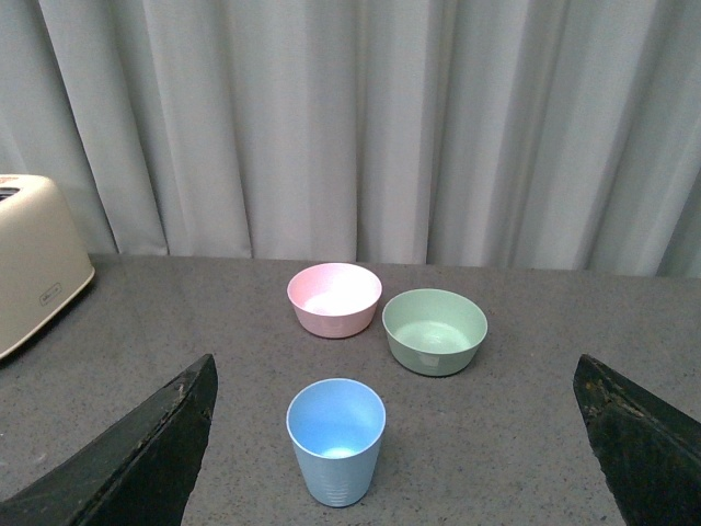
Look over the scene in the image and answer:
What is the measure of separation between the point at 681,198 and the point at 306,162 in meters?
0.54

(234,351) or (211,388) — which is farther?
(234,351)

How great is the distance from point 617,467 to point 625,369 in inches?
19.11

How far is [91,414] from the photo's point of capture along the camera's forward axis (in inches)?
17.25

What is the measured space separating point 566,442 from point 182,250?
604mm

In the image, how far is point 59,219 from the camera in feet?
1.84

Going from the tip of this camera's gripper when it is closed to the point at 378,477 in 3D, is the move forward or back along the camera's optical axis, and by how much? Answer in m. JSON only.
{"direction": "forward", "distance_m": 0.275}

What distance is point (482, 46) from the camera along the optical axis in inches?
22.09

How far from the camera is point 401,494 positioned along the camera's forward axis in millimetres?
362

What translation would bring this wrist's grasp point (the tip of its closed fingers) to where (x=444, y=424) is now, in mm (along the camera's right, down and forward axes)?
(83, 130, 325)

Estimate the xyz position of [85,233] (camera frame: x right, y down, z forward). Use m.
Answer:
(-0.428, -0.056, 0.699)

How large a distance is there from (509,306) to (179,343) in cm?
43.4

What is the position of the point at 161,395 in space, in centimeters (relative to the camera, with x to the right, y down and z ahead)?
(-3.6, 2.4, 8.3)

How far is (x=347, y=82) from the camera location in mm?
571

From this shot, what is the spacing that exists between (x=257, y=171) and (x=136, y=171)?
17.5cm

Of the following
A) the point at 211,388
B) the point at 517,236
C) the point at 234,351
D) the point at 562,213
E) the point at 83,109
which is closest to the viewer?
the point at 211,388

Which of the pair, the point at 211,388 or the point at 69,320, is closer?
the point at 211,388

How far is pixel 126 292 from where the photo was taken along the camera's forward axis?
2.060 ft

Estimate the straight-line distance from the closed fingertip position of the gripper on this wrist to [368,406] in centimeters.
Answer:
28.0

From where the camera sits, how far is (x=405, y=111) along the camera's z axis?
22.92 inches

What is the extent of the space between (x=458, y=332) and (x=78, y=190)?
0.59 meters

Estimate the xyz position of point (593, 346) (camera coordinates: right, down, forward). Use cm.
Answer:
(29.3, 9.5, 52.4)

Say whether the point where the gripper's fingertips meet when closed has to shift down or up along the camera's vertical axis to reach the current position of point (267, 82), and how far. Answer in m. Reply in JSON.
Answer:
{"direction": "up", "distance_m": 0.268}

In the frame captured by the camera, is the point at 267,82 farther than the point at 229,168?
No

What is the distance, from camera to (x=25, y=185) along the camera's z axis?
53.6 cm

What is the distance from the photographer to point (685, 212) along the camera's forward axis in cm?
65.0

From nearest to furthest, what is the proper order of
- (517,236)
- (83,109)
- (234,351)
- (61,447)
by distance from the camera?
1. (61,447)
2. (234,351)
3. (83,109)
4. (517,236)
